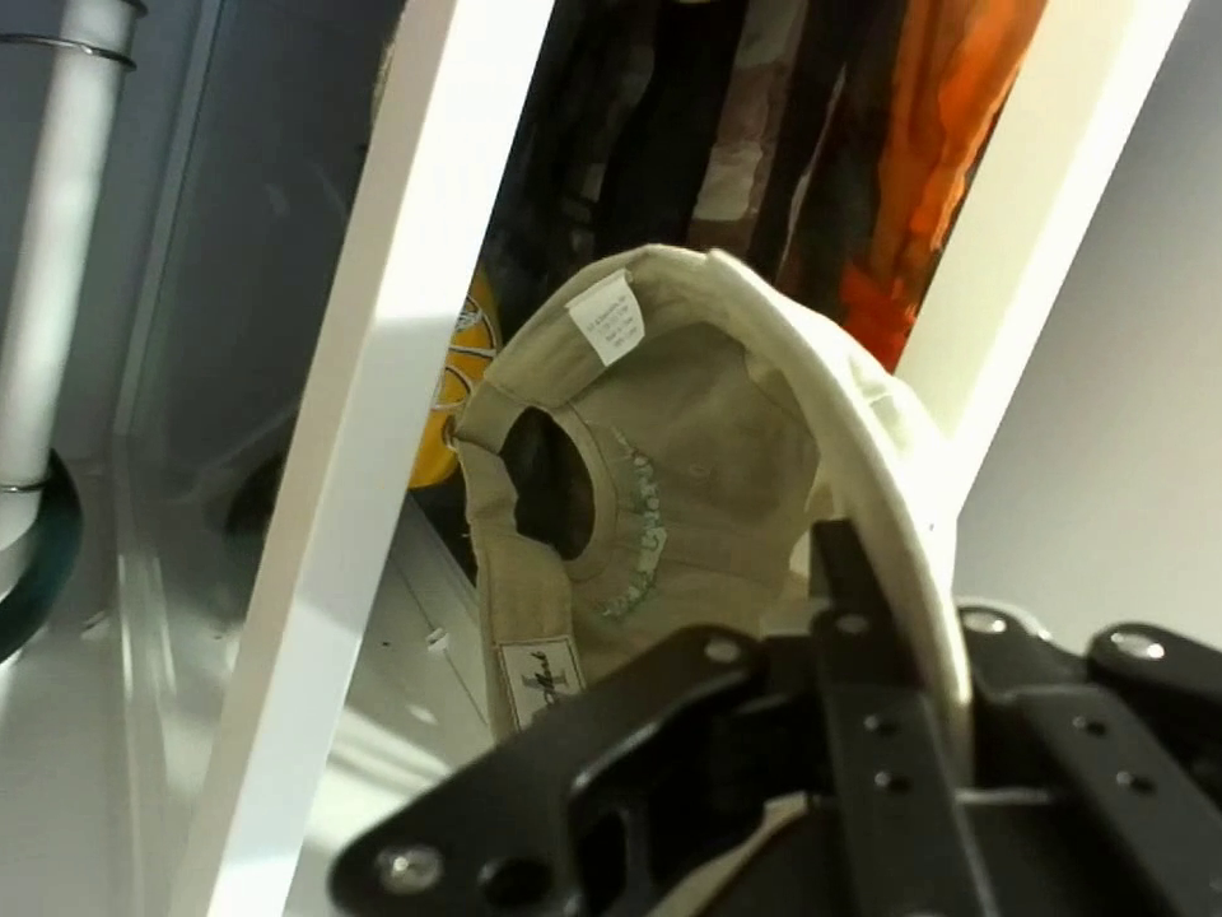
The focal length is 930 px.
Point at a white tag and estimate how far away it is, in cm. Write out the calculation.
Position in the image: (606, 317)
Edges: (591, 285), (634, 347)
Span in the image = sqrt((634 - 591)^2 + (347 - 285)^2) = 75 px
Actual span ≈ 1.5 cm
Distance from the camera = focal length * actual span / span in the image = 930 * 1.5 / 75 = 18.6 cm
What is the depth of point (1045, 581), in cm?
54.9
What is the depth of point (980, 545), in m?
0.59
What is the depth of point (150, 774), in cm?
36.2
